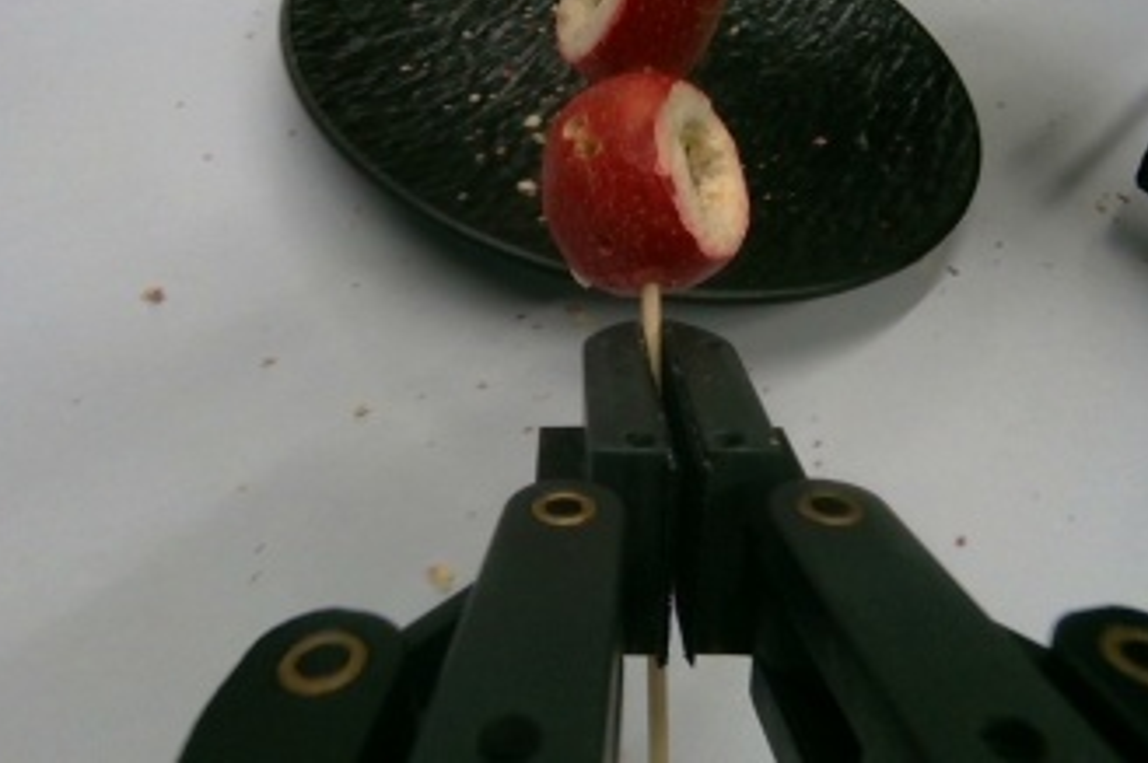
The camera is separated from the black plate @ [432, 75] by 218 millimeters.
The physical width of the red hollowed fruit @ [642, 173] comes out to 23 millimeters.
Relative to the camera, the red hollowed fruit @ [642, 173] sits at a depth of 81 millimeters.
